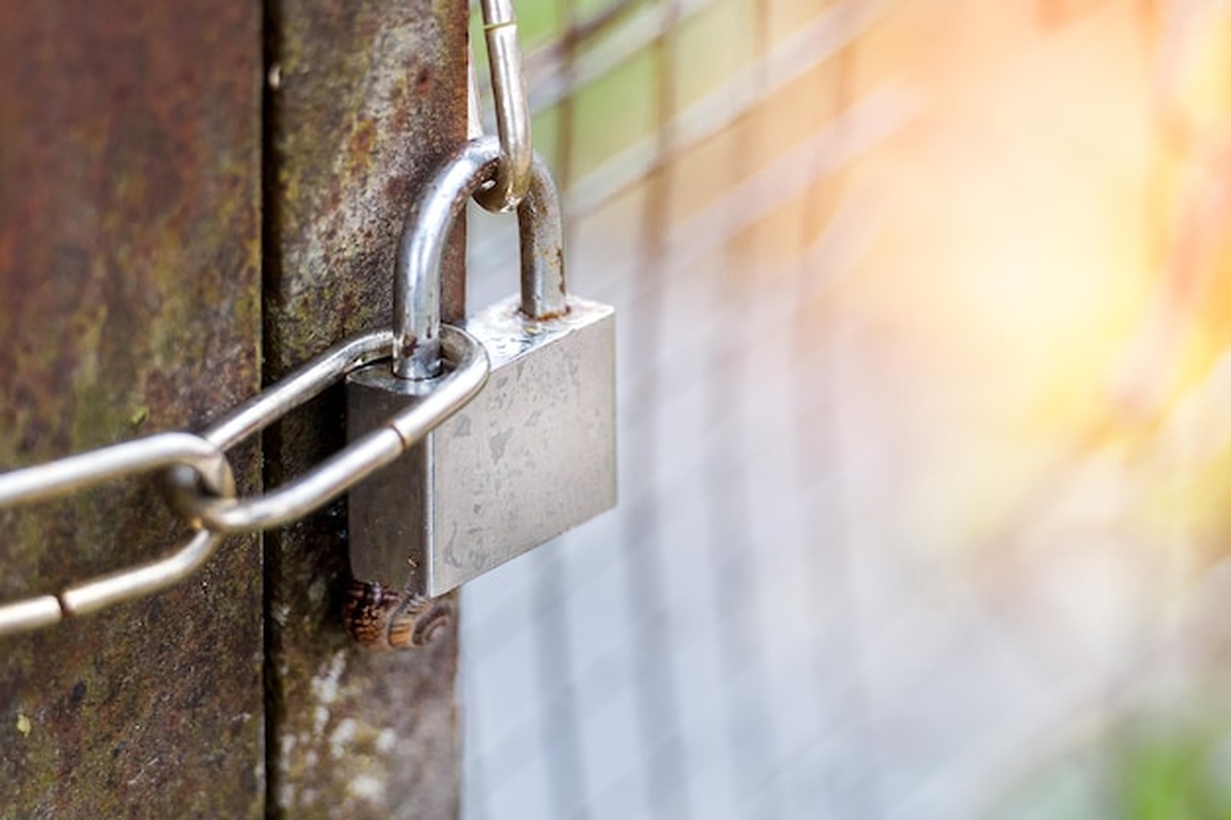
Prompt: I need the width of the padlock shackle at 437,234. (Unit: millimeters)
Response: 30 millimeters.

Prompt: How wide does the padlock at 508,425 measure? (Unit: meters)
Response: 0.047 meters.

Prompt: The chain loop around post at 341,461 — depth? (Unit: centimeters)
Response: 41.9 centimeters.

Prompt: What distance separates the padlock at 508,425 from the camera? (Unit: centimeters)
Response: 47.7 centimeters.

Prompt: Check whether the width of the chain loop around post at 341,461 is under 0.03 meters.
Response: Yes.

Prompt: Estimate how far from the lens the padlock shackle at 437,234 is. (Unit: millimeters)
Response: 452 millimeters.

